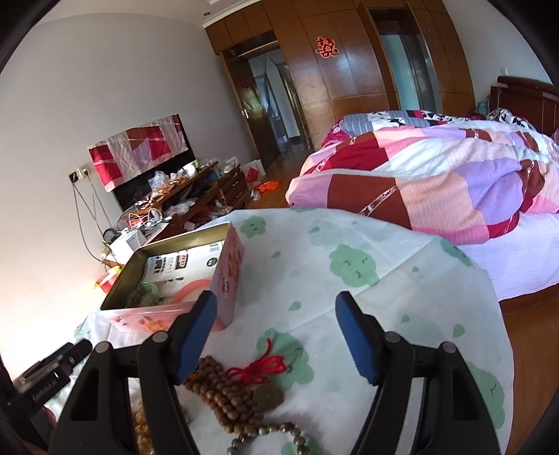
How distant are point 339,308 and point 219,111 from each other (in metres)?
2.885

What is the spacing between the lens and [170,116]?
4.967ft

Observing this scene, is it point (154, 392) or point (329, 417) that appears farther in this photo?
point (329, 417)

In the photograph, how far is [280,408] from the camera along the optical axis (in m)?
0.122

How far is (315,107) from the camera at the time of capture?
2451mm

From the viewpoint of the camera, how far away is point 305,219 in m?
0.318

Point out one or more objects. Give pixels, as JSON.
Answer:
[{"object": "wooden bead string", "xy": [223, 389]}, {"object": "grey beads", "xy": [286, 427]}]

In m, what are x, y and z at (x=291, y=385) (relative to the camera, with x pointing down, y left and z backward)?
(0.112, -0.014, -0.136)

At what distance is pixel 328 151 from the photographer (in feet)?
2.683

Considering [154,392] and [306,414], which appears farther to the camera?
[306,414]

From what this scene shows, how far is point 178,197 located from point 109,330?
1448 mm

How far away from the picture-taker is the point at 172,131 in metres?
1.557

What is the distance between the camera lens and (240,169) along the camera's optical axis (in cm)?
204.4

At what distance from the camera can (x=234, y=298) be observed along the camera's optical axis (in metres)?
0.236

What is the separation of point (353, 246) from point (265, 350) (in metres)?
0.148

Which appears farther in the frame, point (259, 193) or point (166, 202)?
point (259, 193)

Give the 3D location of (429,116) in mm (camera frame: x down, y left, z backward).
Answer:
(-920, -1178, -1090)

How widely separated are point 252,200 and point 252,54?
9.157ft
